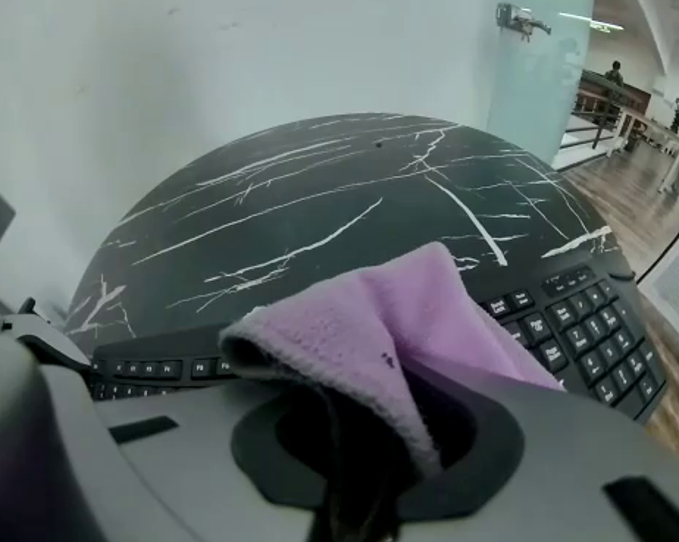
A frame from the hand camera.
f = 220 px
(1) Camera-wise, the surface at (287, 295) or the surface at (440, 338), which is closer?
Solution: Should be the surface at (440, 338).
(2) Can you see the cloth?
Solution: yep
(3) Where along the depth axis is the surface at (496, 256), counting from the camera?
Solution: Its depth is about 16.5 centimetres.
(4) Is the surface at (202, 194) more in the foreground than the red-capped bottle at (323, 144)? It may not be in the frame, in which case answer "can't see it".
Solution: can't see it
